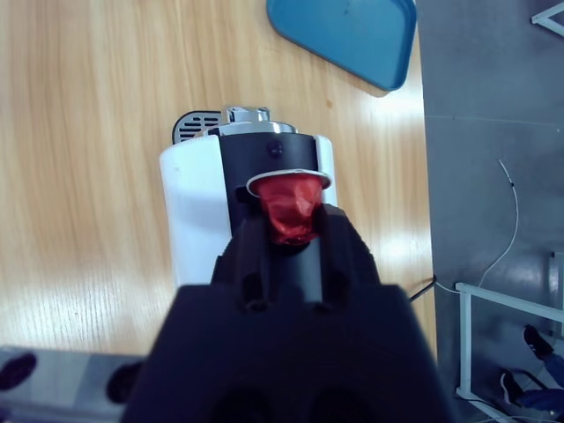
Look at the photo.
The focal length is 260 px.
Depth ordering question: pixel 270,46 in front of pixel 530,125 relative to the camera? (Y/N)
Y
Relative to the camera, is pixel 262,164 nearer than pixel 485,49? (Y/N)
Y
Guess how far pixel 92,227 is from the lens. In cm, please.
27.5 centimetres
